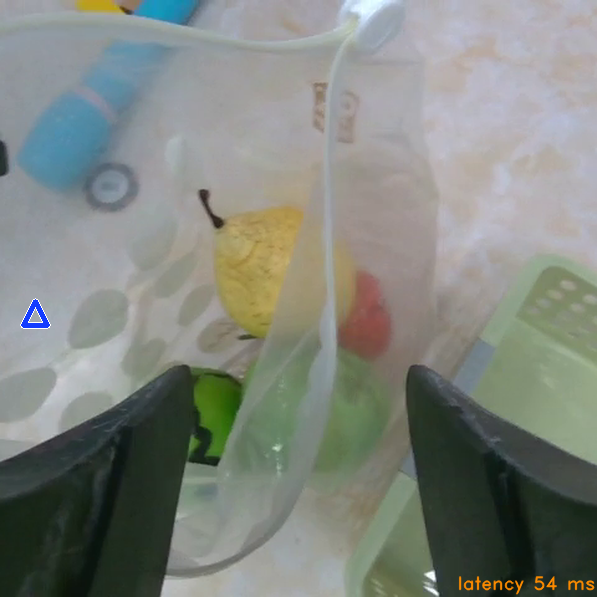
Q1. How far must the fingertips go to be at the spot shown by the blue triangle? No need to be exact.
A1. approximately 295 mm

